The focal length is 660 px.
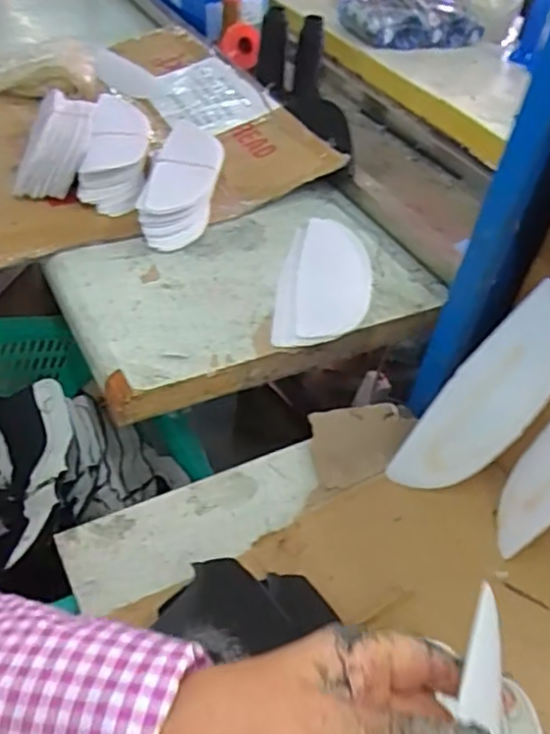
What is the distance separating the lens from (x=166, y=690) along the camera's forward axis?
0.24 metres

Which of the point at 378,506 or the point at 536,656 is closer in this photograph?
the point at 536,656

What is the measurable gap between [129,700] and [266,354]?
0.44 metres

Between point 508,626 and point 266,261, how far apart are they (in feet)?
1.47

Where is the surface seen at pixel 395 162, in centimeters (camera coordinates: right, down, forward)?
(17.7, -30.0, 97.1)

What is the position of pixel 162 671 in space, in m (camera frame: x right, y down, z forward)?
(-0.042, 0.114, 0.245)

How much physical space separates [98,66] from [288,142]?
16.48 inches

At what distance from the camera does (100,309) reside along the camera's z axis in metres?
0.67

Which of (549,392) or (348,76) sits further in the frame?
(348,76)

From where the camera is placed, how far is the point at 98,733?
9.07 inches

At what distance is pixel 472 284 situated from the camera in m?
0.57

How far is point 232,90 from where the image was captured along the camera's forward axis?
1.01 meters

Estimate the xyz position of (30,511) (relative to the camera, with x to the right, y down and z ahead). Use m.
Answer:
(-0.276, 0.163, 0.734)

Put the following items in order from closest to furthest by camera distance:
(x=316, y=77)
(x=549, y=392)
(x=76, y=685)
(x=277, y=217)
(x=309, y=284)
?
(x=76, y=685) → (x=549, y=392) → (x=309, y=284) → (x=277, y=217) → (x=316, y=77)

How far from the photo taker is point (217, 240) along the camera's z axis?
78.9 cm

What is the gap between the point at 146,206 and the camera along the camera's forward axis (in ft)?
2.42

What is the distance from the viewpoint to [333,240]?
80.2 centimetres

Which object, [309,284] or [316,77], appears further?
[316,77]

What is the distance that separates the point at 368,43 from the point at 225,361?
2.525 ft

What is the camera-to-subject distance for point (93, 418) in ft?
2.93

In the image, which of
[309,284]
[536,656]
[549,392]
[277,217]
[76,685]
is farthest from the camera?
[277,217]

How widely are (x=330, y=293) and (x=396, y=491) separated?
9.01 inches

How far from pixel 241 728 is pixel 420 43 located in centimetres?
117.4
